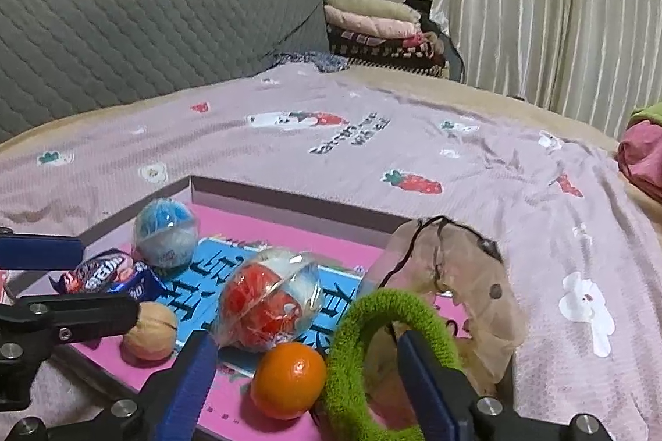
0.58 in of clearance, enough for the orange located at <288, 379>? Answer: No
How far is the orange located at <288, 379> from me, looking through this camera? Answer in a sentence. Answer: Its depth is about 6 in.
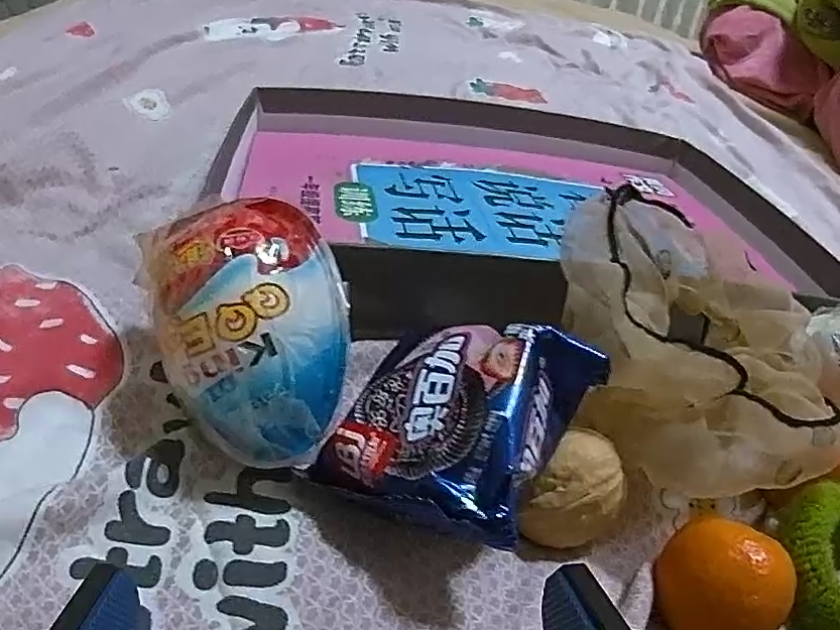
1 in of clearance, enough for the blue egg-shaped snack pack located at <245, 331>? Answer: No
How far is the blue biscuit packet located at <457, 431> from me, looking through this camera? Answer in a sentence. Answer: Its depth is about 6 in.
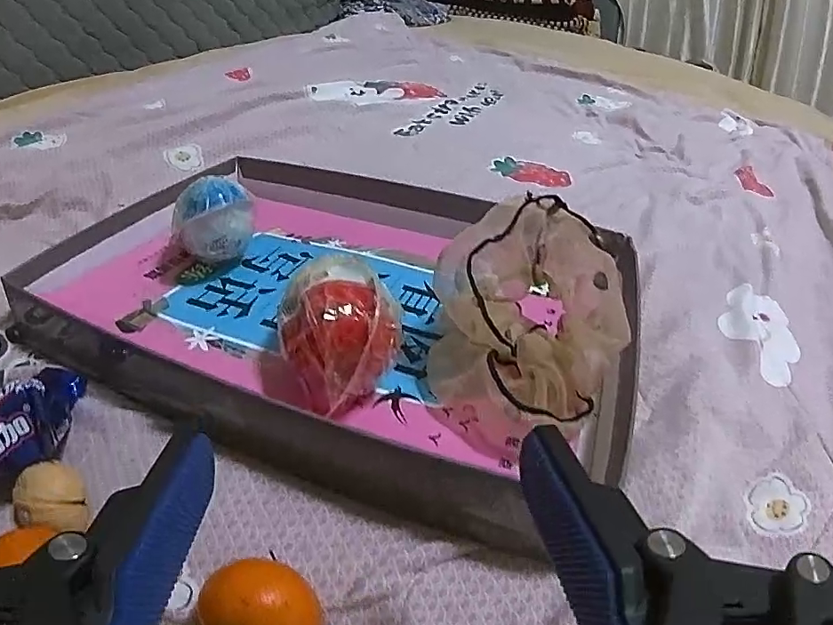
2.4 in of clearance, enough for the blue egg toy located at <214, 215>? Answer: Yes
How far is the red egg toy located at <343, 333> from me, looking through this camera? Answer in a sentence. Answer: Its depth is about 8 in.
